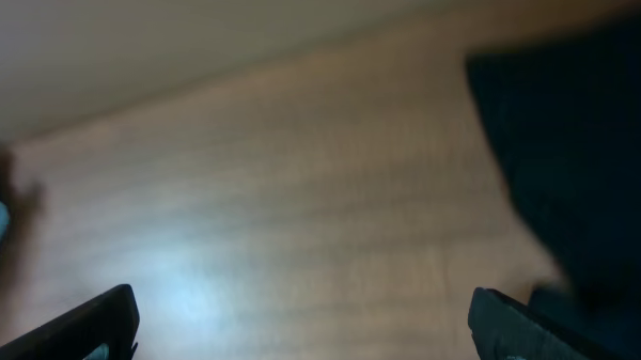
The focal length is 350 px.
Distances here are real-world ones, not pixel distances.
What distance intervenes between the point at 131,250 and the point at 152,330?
109 mm

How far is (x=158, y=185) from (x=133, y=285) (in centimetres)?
13.5

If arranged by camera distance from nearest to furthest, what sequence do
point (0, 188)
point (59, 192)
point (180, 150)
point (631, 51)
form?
point (631, 51) → point (180, 150) → point (59, 192) → point (0, 188)

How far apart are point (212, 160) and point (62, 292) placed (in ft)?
0.901

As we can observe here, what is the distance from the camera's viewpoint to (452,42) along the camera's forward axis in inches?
16.67

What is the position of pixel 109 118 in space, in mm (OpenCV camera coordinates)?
(-337, -99, 539)

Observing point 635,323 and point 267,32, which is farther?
point 267,32

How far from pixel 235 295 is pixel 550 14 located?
48.8 centimetres

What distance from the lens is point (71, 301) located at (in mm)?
454

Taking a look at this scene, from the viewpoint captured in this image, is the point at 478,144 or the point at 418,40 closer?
the point at 478,144

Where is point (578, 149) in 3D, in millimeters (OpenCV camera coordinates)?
(254, -31, 345)

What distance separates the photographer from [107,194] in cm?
49.3

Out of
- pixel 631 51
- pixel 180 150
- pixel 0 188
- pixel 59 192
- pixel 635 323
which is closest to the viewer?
pixel 635 323

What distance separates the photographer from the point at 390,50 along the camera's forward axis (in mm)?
442

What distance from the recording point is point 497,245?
345 mm

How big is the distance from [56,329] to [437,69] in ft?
1.419

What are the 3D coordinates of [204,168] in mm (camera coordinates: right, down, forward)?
(-156, -16, 462)

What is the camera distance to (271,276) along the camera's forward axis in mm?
394

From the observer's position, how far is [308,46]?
0.467 m

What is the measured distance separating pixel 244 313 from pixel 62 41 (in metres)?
0.379

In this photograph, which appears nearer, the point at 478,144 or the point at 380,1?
the point at 478,144

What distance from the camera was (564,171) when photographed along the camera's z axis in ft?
1.124

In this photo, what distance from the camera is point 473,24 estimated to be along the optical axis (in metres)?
0.423
